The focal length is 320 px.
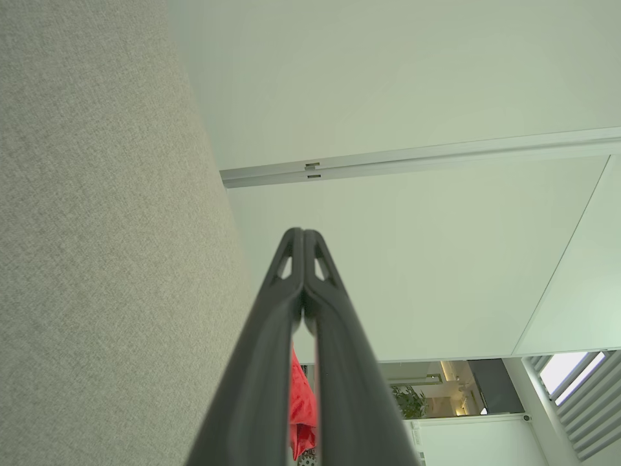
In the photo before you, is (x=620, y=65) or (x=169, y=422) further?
(x=620, y=65)

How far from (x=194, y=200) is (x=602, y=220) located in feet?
3.474

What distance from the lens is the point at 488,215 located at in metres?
0.866

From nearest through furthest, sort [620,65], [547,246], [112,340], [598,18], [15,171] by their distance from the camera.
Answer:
[15,171] → [112,340] → [598,18] → [620,65] → [547,246]

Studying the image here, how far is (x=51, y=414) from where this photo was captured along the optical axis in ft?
0.514

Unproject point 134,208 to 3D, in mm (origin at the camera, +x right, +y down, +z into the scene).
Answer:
(-129, -18, 222)

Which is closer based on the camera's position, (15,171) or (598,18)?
(15,171)

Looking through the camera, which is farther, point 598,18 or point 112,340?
point 598,18

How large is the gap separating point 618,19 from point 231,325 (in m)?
0.869

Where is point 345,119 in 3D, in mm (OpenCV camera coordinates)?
(77, -253, 696)

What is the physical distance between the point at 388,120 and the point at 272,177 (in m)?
0.303

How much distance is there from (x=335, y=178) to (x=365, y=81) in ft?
0.790

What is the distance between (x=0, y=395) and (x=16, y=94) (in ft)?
0.468

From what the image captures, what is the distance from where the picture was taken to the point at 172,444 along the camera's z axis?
26.0cm

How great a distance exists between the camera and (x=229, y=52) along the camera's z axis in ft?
1.972

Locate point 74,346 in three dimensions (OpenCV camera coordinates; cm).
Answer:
(-13.5, 6.5, 17.2)

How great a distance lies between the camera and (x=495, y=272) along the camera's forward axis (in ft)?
3.290

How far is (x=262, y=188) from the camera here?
0.820m

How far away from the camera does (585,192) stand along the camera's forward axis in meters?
0.809

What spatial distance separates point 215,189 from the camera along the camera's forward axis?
384 millimetres

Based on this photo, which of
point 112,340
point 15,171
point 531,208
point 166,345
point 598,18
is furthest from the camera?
point 531,208

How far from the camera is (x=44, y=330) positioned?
0.154 metres

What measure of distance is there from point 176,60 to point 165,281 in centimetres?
21.7
